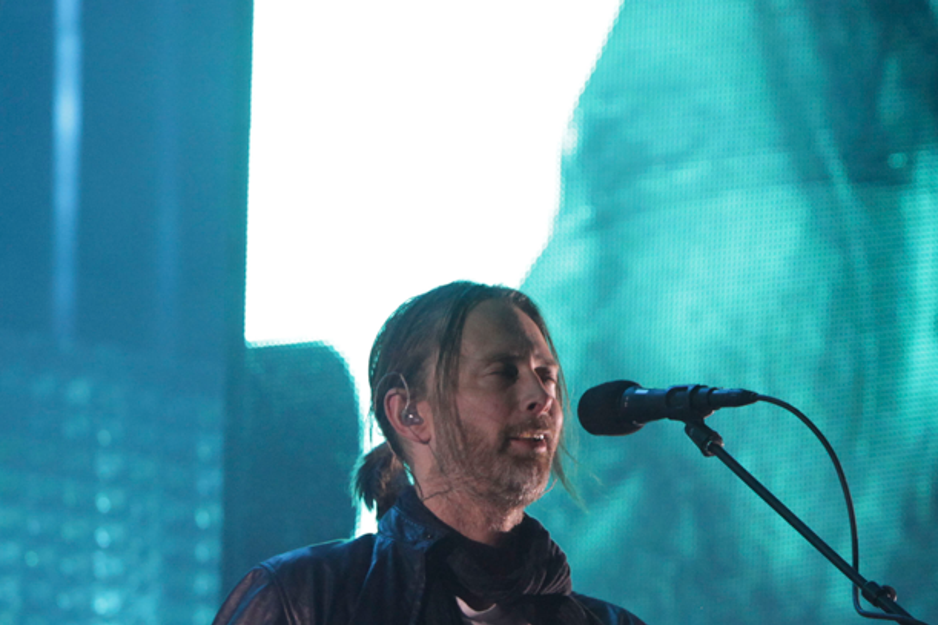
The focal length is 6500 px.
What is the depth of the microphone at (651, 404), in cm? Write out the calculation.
Edge pixels: (578, 402), (754, 402)
Actual size across the view ≈ 17.5 cm
Apparent size = 754 - 578 = 176 px
Depth = focal length × actual size / apparent size = 6500 × 17.5 / 176 = 646.3 cm
